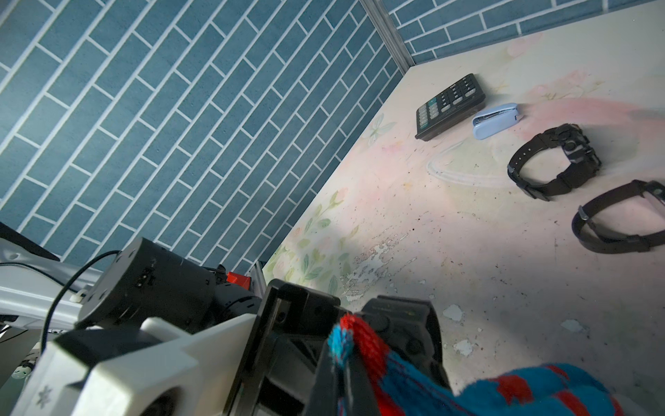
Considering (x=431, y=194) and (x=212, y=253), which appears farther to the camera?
(x=212, y=253)

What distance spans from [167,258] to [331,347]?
0.148 meters

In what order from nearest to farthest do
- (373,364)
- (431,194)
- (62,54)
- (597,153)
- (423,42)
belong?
(373,364), (597,153), (431,194), (62,54), (423,42)

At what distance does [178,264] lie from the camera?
173mm

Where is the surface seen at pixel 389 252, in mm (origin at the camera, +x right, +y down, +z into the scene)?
(90, 56, 388)

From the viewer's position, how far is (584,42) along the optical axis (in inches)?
13.48

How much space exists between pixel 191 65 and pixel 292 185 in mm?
352

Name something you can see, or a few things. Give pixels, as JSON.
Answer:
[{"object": "red-and-blue cloth", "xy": [522, 392]}, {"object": "black watch", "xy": [399, 324]}]

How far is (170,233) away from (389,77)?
0.759 meters

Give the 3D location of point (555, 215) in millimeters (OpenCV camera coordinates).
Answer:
(242, -1, 257)

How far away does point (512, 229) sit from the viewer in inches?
11.02

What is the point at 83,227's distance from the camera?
20.67 inches

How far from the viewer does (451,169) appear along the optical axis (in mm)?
387

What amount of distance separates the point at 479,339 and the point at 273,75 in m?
0.657

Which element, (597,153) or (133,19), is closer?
(597,153)

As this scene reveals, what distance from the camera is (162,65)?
50.1cm

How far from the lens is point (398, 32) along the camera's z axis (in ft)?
2.154

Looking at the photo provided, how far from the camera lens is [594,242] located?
0.211 m
